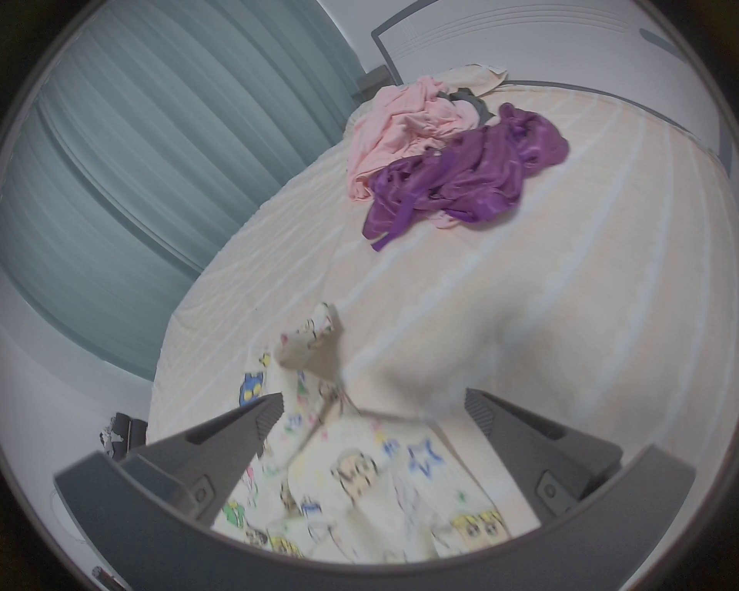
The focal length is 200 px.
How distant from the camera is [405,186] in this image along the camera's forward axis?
222 millimetres

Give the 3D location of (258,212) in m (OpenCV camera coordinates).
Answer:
(-0.545, -0.412, 0.856)

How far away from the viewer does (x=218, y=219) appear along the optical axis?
103.0cm

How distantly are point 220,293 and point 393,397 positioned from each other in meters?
0.604

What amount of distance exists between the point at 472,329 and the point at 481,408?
0.088 m

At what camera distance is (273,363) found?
5.59 inches

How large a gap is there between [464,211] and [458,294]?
3.89 inches

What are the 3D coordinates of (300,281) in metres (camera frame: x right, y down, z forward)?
(-0.109, -0.023, 0.308)

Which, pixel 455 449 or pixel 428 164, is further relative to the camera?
pixel 428 164

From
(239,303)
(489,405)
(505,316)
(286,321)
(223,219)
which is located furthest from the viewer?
(223,219)

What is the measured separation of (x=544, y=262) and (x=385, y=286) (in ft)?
0.525

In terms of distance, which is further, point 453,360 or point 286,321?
point 286,321

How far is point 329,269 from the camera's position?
0.285m

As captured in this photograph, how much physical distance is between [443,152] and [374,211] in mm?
121

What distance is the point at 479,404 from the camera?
0.074 m

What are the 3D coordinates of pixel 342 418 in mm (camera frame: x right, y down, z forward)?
(-21, 97, 141)

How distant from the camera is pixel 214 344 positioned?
0.372m

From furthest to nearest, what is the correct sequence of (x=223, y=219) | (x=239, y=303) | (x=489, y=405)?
(x=223, y=219) → (x=239, y=303) → (x=489, y=405)

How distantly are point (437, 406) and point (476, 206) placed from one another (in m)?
0.189

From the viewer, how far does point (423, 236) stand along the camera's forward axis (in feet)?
0.746

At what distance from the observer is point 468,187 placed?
192 mm

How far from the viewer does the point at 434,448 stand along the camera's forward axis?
108 millimetres

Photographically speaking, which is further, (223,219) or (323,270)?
(223,219)
